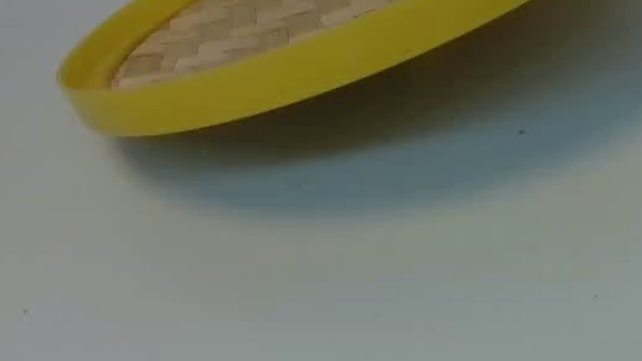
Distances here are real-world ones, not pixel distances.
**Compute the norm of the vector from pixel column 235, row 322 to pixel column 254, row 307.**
Straight line: 0.8 cm.

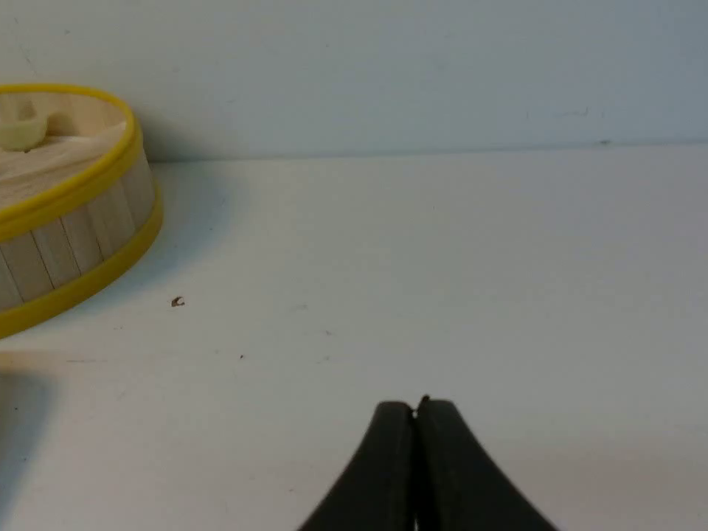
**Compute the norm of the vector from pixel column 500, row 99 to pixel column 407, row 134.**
Straight line: 8.2 cm.

